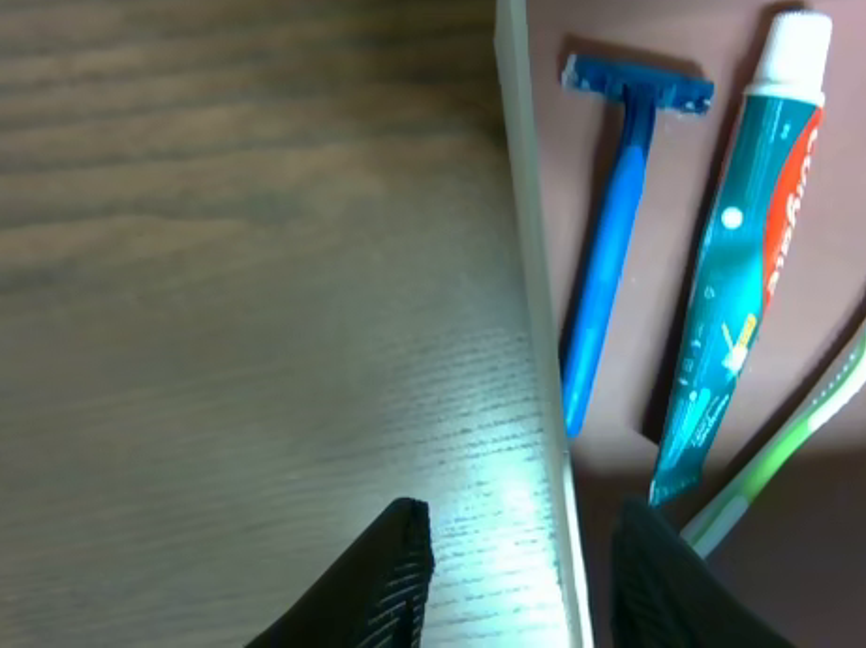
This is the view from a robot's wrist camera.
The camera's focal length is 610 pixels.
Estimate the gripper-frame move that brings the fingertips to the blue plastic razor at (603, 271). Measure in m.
0.030 m to the right; 0.001 m up; 0.102 m forward

